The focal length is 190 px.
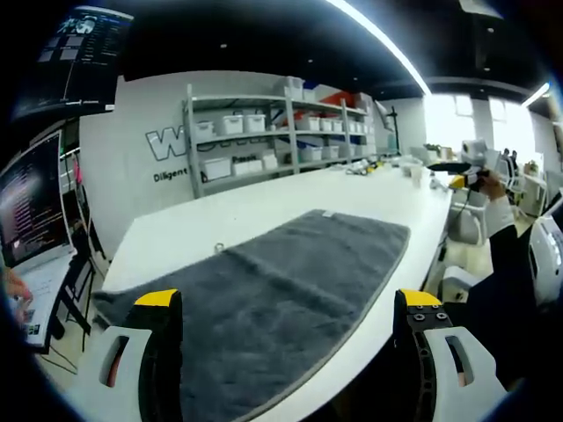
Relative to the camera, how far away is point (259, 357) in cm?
16.8

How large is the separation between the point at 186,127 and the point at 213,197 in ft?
6.40

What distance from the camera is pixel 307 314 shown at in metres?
0.23

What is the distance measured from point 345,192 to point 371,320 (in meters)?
0.68

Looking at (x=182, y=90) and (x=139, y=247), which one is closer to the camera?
(x=139, y=247)

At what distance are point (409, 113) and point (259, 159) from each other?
5.14 meters

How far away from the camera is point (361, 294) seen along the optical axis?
24.8cm

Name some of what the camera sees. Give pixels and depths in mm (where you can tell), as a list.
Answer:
- shelving rack [264, 132]: 2433 mm
- white table [220, 221]: 643 mm
- monitor [32, 207]
- grey towel [273, 299]: 265 mm

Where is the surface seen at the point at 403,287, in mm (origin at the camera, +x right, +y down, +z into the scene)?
(194, 126, 241)

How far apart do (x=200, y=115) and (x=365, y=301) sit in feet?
9.85

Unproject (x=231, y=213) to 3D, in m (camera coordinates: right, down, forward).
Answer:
(-0.210, 0.012, 0.722)

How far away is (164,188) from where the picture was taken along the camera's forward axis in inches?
90.78

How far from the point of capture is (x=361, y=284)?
27.1 centimetres

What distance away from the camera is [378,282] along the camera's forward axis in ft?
0.87

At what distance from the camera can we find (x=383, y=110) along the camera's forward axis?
1.79 metres

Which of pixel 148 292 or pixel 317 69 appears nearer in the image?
pixel 148 292

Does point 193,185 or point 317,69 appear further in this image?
point 317,69

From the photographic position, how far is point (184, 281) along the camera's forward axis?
315 mm
